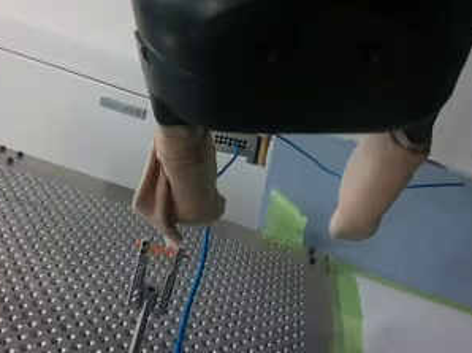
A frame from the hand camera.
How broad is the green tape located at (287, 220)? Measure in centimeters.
7.0
